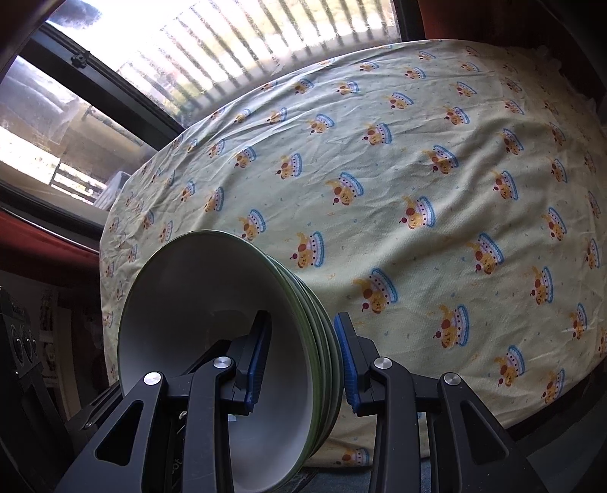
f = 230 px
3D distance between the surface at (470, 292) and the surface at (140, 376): 26.6 cm.
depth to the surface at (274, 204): 26.9 cm.
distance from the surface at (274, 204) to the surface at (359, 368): 22.6 cm.
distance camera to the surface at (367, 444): 16.7 cm.
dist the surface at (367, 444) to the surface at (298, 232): 23.3 cm.
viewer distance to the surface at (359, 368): 7.7 cm.
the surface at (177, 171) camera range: 37.2 cm.
